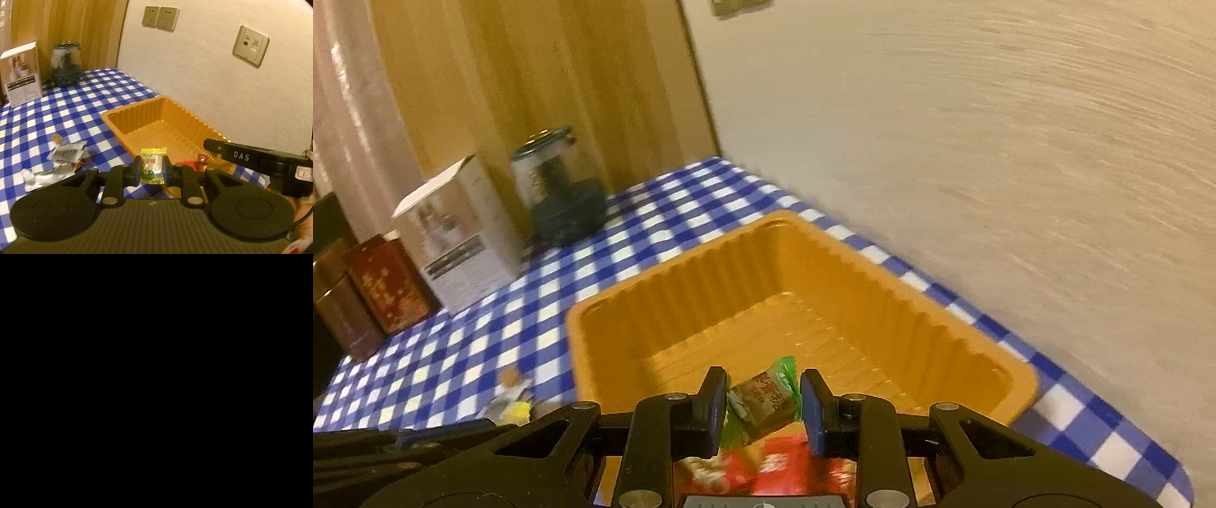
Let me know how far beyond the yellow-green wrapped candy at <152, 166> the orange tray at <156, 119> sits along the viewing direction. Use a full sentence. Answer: The orange tray at <156, 119> is farther from the camera than the yellow-green wrapped candy at <152, 166> by 11.3 in.
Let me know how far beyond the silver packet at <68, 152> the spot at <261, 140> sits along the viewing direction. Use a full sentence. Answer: The spot at <261, 140> is farther from the camera than the silver packet at <68, 152> by 3.5 in.
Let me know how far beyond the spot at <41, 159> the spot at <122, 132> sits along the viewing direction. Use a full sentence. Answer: The spot at <122, 132> is farther from the camera than the spot at <41, 159> by 4.3 in.
